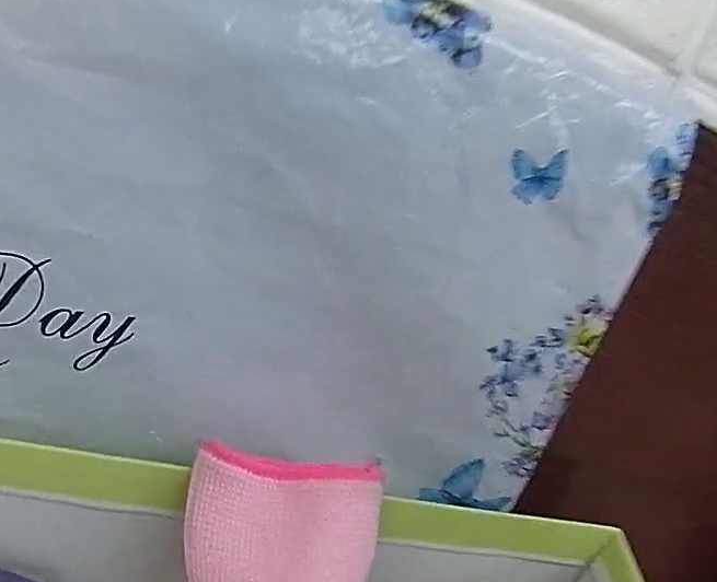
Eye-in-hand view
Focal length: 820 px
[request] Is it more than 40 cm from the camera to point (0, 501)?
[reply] No.
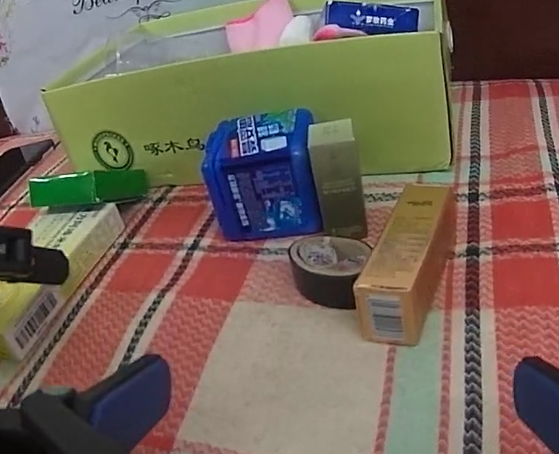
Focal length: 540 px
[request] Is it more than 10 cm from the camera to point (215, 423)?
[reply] Yes.
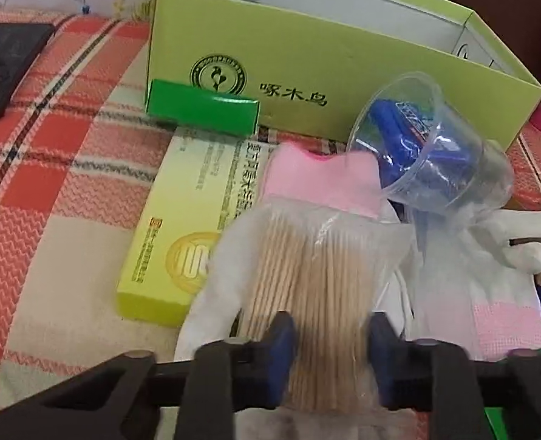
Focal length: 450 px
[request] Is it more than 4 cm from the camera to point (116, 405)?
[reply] Yes.
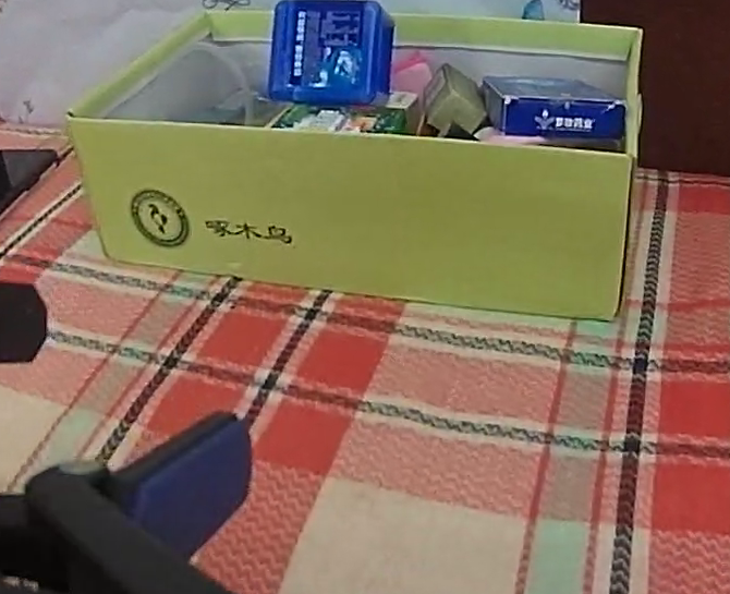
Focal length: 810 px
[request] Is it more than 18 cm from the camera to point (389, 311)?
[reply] Yes.
